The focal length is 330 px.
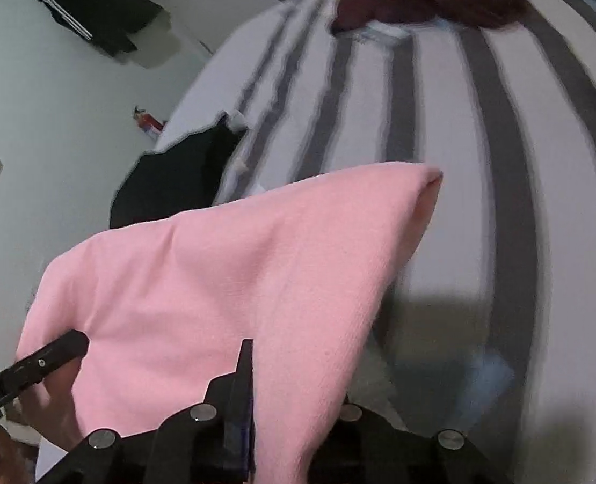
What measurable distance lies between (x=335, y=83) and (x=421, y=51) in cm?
13.8

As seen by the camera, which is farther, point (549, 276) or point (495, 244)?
point (495, 244)

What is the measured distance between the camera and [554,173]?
0.210 meters

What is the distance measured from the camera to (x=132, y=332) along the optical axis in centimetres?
16.7

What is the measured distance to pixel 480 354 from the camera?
18.6 centimetres

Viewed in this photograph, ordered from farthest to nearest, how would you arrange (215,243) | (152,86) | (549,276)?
(152,86), (549,276), (215,243)

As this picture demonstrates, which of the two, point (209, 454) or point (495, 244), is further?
point (495, 244)

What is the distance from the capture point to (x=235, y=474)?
6.1 cm

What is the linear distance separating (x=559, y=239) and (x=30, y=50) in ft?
7.589

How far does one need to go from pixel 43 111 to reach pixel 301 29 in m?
1.607

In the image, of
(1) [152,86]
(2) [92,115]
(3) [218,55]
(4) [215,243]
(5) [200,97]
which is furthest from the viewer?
(1) [152,86]

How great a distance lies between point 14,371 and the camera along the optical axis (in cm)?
14.6

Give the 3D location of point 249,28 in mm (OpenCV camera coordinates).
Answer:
(-143, -693, 912)

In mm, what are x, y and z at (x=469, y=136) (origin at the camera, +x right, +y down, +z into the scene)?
(163, -102, 277)

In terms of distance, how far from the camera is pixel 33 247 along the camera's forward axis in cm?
133.5

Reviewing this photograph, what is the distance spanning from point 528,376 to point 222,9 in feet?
8.338

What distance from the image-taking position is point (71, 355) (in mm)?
178

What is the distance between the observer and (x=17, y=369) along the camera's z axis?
0.148 m

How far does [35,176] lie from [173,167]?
1468 millimetres

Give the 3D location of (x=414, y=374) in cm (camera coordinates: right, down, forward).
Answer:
(8.1, 8.9, 20.5)

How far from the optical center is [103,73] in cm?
165.8

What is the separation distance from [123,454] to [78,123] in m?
2.071

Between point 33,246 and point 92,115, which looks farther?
point 92,115
